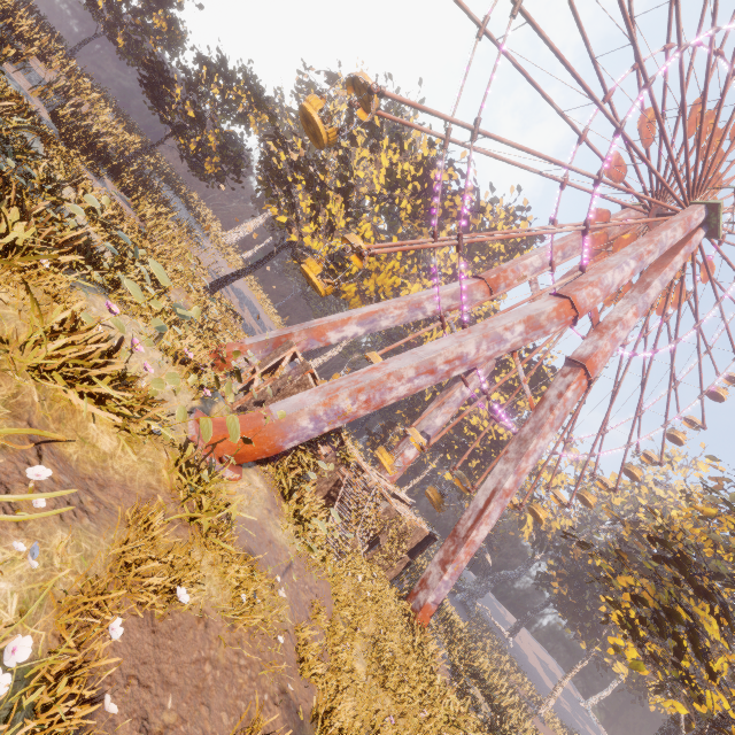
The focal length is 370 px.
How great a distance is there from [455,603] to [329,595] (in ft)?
162

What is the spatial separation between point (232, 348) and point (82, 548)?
14761 mm

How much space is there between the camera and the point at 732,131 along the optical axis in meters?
21.0

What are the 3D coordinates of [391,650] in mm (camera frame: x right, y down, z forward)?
(892, 10724, 13922)

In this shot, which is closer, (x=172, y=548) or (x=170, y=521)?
(x=172, y=548)

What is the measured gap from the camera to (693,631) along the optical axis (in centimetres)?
1143

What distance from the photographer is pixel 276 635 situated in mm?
7590

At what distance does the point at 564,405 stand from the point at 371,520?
453 inches

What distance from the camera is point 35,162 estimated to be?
1181 centimetres

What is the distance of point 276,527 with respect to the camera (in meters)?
11.9

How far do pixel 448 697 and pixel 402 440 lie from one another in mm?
14064

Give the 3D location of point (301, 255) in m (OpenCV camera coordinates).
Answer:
(-5.60, -9.49, 31.16)

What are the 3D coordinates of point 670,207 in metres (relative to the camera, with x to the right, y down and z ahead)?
(17.20, -9.11, 20.89)

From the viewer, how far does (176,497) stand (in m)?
7.69

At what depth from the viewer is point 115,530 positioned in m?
5.57

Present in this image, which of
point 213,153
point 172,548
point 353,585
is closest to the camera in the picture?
point 172,548

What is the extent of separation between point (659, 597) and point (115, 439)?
20165mm

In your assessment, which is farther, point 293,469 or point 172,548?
point 293,469

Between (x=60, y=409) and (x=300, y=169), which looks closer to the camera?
(x=60, y=409)

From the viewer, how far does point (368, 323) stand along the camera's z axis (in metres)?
20.3

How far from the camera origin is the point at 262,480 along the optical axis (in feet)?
44.7

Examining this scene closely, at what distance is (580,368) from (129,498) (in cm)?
1999

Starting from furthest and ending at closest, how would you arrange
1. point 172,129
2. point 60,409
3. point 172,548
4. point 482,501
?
point 172,129, point 482,501, point 60,409, point 172,548
